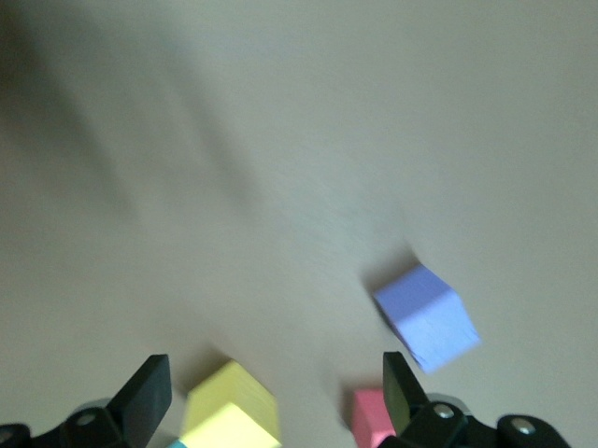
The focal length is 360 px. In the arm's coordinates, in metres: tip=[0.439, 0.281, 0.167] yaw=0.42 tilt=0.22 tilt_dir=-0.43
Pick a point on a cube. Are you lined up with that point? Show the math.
Cube: at (426, 315)
Going straight down, the gripper lands at: (259, 240)
Error right in the image ≈ 0.139 m
Error up in the image ≈ -0.059 m
Image right, in the arm's axes = (cos(yaw), sin(yaw)) = (cos(0.42), sin(0.42)) = (0.913, 0.408)
Image up, in the arm's axes = (-sin(yaw), cos(yaw)) = (-0.408, 0.913)
Move = error right × image right + error up × image up = 0.139 × (0.913, 0.408) + (-0.059) × (-0.408, 0.913) = (0.151, 0.003) m
Goal = tip + move = (0.439, 0.281) + (0.151, 0.003) = (0.590, 0.284) m
Distance to move = √(0.151² + 0.003²) = 0.151 m
Lined up (within 0.02 m)? 0.151 ≥ 0.02, so no
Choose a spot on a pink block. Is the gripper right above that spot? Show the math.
Pink block: at (372, 427)
Going straight down, the gripper lands at: (259, 240)
Error right in the image ≈ 0.099 m
Error up in the image ≈ -0.182 m
Image right, in the arm's axes = (cos(yaw), sin(yaw)) = (cos(0.42), sin(0.42)) = (0.913, 0.408)
Image up, in the arm's axes = (-sin(yaw), cos(yaw)) = (-0.408, 0.913)
Move = error right × image right + error up × image up = 0.099 × (0.913, 0.408) + (-0.182) × (-0.408, 0.913) = (0.165, -0.126) m
Goal = tip + move = (0.439, 0.281) + (0.165, -0.126) = (0.604, 0.155) m
Distance to move = √(0.165² + (-0.126)²) = 0.208 m
Lined up (within 0.02 m)? 0.208 ≥ 0.02, so no
